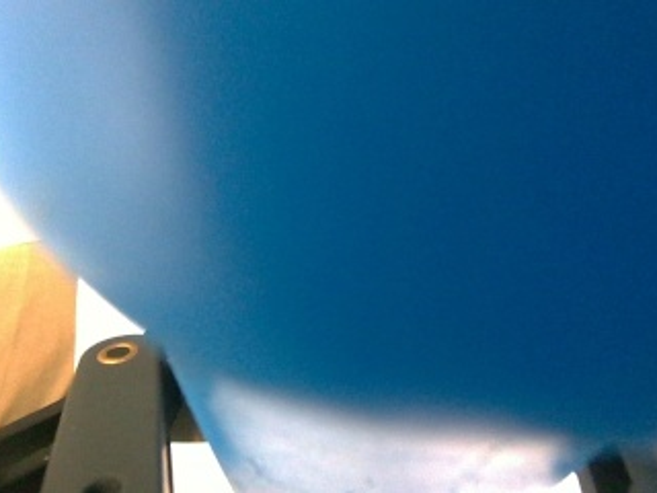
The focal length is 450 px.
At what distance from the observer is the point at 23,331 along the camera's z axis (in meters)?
0.33

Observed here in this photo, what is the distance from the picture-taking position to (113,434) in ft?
0.20

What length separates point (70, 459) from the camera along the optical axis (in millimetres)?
56

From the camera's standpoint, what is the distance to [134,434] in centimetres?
6.0

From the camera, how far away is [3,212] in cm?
112.1

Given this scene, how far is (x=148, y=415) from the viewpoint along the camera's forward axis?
0.06m

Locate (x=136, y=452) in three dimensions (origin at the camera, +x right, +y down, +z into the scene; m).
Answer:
(-0.025, 0.027, 0.058)

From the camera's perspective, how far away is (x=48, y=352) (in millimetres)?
336

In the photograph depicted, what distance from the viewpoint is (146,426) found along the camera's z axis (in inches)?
2.44

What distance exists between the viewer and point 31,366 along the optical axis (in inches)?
12.96
